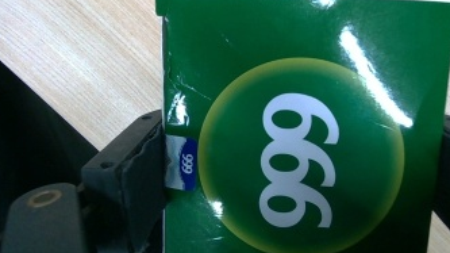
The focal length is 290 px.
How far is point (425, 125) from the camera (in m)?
0.074
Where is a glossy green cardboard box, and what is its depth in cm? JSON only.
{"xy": [307, 75], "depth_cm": 7.3}
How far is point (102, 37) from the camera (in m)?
0.156
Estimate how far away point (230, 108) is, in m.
0.076
